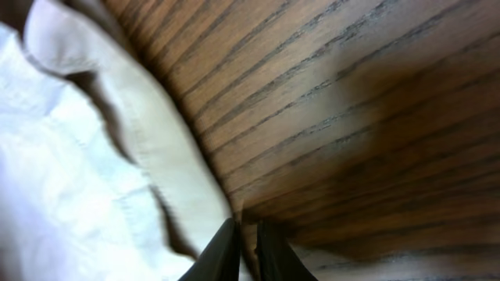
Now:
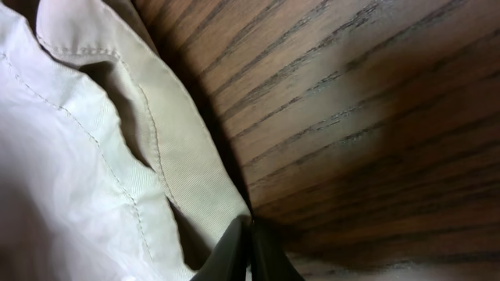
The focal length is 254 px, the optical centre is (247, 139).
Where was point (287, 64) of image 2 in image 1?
[282, 72]
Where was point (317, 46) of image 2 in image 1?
[310, 56]
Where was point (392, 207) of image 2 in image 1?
[378, 204]
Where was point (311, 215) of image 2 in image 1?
[304, 212]
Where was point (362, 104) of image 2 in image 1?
[350, 111]
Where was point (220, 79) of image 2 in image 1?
[220, 84]
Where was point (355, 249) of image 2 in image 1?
[345, 244]
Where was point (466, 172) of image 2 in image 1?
[443, 172]
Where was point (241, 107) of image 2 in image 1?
[240, 111]
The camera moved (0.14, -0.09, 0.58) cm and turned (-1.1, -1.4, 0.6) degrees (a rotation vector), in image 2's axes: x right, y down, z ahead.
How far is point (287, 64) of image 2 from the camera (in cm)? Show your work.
Match in image 1: (282, 72)
Lens distortion: small
With the camera's turn undone = (282, 72) rotated by (1.1, 1.4, -0.6) degrees = (288, 66)
Disparity in y = 66 - 64 = 2 px, too small to triangulate
Depth by eye ≈ 7.7 cm
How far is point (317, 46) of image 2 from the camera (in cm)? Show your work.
Match in image 1: (310, 56)
Lens distortion: small
With the camera's turn undone = (310, 56) rotated by (1.1, 1.4, -0.6) degrees = (316, 49)
Disparity in y = 49 - 46 = 3 px, too small to triangulate
Depth by eye ≈ 7.2 cm
